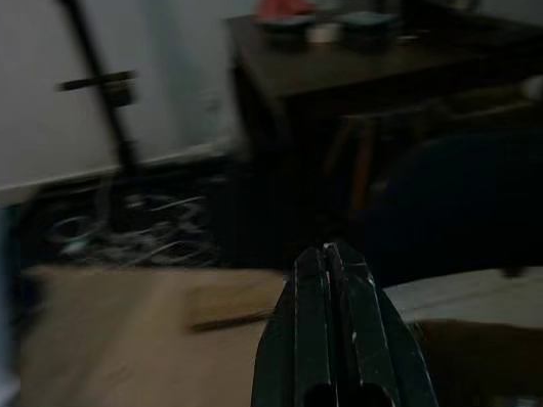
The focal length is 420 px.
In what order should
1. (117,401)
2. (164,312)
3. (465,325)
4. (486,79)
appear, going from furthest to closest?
(486,79) → (465,325) → (164,312) → (117,401)

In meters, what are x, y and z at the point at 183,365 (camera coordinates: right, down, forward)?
(-0.067, 0.125, 0.328)

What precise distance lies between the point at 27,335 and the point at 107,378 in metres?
0.08

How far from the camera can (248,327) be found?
1.103 ft

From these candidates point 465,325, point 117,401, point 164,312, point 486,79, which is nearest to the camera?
point 117,401

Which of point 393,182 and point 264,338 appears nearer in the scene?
point 264,338

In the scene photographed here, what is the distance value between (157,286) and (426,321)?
0.969 ft

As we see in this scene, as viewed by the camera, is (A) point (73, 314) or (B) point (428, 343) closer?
(A) point (73, 314)

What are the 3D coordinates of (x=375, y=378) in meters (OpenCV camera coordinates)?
(0.016, 0.027, 0.065)

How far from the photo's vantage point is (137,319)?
36.5 centimetres

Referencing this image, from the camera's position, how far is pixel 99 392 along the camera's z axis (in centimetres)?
32.1

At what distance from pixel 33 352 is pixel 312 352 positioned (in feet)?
1.15

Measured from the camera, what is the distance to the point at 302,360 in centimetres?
7.0

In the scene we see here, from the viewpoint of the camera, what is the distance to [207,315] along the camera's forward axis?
1.130 ft

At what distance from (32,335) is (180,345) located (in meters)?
0.13

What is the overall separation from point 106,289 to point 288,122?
51.4 cm

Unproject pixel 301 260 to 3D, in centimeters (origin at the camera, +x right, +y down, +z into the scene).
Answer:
(0.7, 1.4, 10.0)

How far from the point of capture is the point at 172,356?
1.100 feet

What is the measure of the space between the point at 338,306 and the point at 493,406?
503mm

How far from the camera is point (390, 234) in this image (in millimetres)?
508

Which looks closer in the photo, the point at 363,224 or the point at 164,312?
the point at 164,312

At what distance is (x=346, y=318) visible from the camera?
78 millimetres

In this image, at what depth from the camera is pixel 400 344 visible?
73 mm
